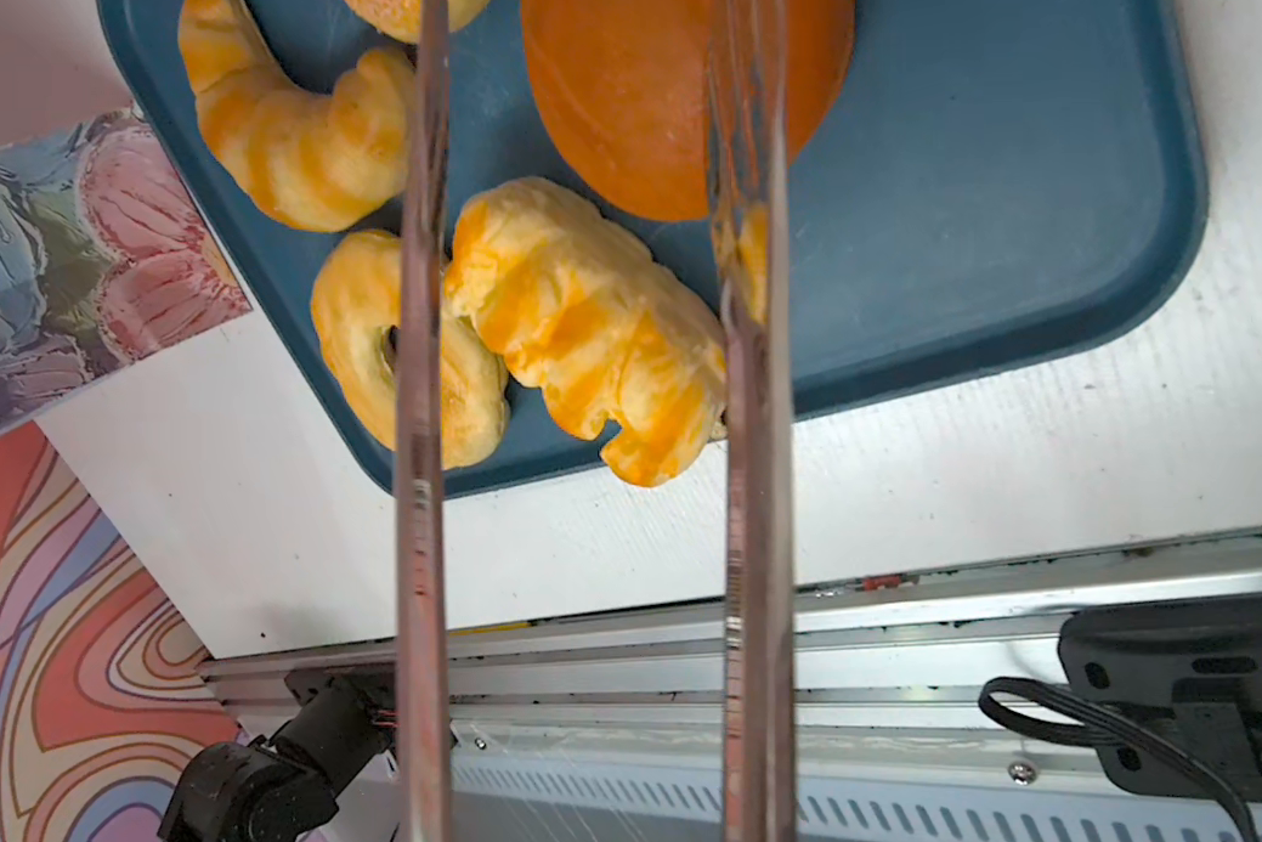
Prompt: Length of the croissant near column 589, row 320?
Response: about 10.9 centimetres

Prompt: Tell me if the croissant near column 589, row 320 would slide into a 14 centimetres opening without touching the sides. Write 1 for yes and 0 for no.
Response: 1

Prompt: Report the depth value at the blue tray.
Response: about 22.5 centimetres

